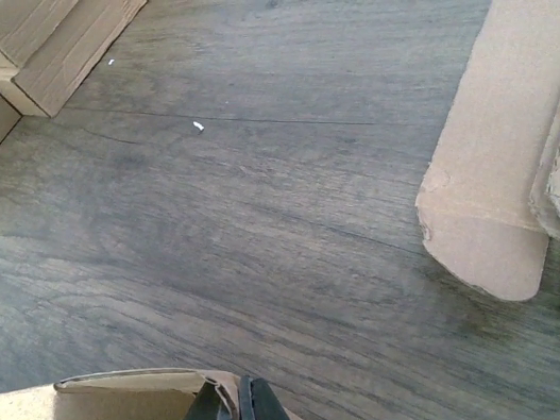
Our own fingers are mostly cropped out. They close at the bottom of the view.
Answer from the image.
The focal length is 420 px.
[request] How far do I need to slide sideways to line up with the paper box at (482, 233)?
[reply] right: 0.114 m
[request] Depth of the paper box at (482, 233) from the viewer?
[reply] approximately 0.188 m
